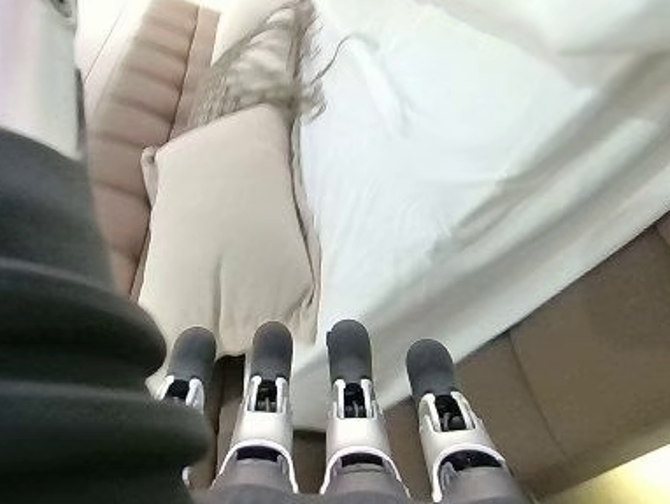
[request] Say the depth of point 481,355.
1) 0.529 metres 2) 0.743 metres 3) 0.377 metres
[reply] 2)
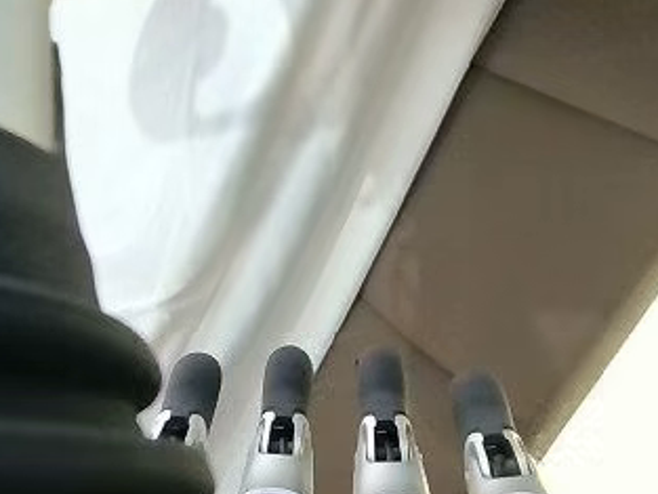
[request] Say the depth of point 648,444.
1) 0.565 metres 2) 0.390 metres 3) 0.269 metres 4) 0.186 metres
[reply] 1)
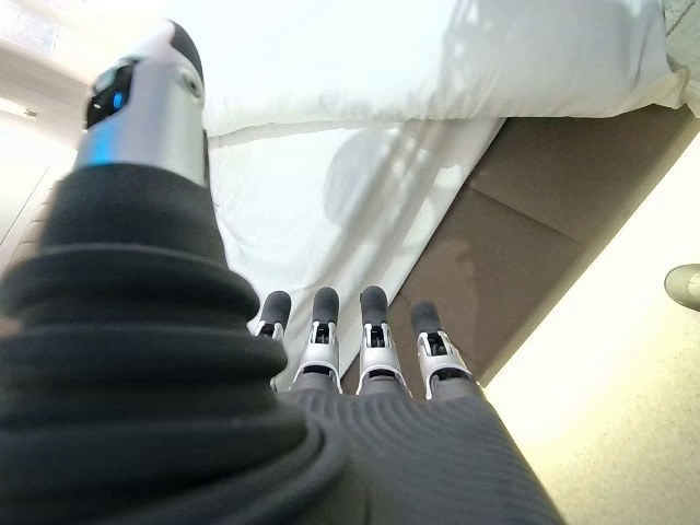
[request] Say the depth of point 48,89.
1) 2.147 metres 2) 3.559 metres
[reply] 1)
